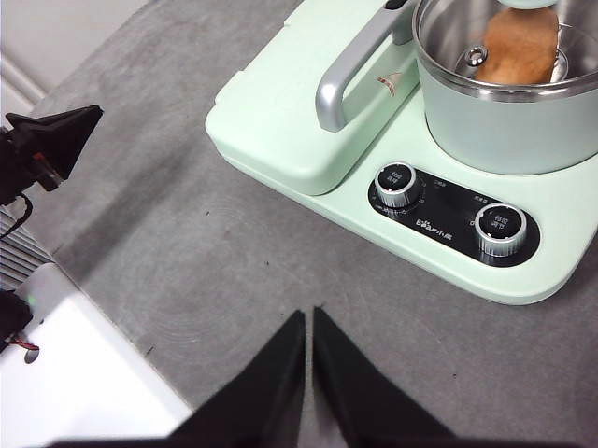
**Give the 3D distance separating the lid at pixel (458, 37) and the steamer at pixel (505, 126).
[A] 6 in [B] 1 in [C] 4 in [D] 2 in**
[C] 4 in

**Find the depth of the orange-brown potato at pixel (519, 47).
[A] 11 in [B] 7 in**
[A] 11 in

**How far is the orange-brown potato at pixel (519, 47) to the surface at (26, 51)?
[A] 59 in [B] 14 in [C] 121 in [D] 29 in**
[A] 59 in

